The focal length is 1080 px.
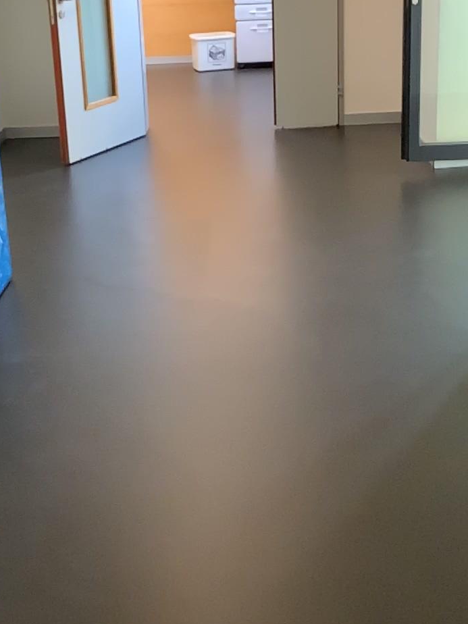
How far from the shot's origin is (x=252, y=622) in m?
2.46

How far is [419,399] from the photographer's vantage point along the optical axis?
342 cm

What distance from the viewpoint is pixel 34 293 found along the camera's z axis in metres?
4.45

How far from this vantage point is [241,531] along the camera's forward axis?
2.79 m

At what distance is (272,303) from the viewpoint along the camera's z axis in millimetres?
4229

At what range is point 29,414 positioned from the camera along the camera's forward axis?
3432mm

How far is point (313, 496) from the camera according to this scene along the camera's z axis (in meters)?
2.93
